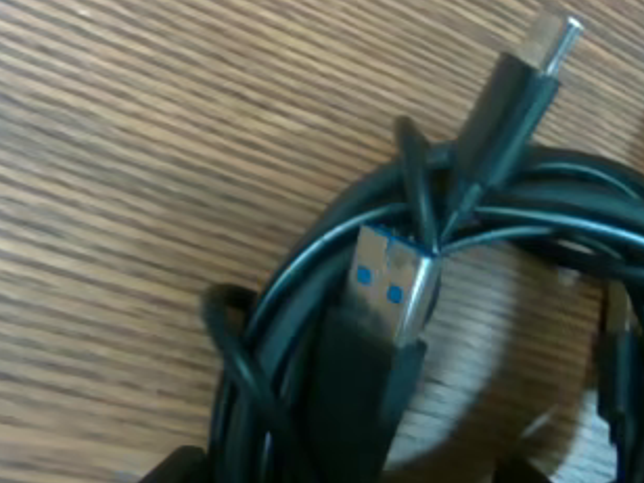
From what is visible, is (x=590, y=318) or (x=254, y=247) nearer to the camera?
(x=254, y=247)

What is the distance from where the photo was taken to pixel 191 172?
0.356 ft

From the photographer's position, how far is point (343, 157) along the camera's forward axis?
0.385 feet

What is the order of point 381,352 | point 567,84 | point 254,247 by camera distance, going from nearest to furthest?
1. point 381,352
2. point 254,247
3. point 567,84

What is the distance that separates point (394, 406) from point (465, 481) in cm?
4.5

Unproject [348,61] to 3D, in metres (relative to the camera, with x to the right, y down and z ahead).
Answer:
(0.005, -0.031, 0.118)

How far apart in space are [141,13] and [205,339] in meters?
0.05

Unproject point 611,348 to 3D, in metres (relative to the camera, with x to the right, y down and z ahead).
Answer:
(0.053, 0.020, 0.121)

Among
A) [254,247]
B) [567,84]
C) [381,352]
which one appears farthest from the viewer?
[567,84]

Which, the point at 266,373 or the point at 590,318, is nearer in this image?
the point at 266,373

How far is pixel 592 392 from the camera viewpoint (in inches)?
5.40

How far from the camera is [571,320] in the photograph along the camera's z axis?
0.14 metres

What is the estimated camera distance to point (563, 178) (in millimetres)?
108

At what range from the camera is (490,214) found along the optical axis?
95 millimetres

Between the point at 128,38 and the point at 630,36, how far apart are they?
10.2 centimetres

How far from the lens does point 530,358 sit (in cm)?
13.2

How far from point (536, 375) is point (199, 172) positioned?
76 millimetres

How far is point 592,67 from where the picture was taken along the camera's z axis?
0.448 ft

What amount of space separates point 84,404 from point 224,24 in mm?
63

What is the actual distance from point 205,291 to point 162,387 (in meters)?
0.02

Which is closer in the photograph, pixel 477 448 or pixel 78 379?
pixel 78 379

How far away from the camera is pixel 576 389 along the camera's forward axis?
136 mm

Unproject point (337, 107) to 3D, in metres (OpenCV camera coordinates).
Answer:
(0.003, -0.023, 0.117)
